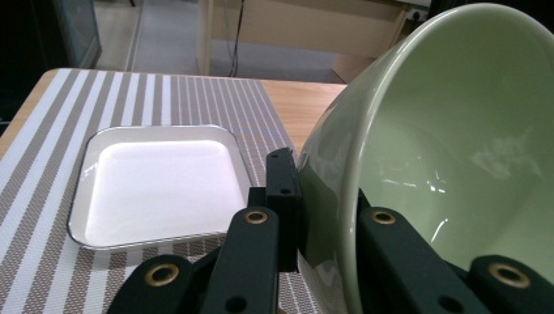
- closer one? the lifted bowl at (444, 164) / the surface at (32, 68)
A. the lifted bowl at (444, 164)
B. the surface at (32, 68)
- A
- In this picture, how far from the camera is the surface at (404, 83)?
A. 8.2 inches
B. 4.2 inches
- B
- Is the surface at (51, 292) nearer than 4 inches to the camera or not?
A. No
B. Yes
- A
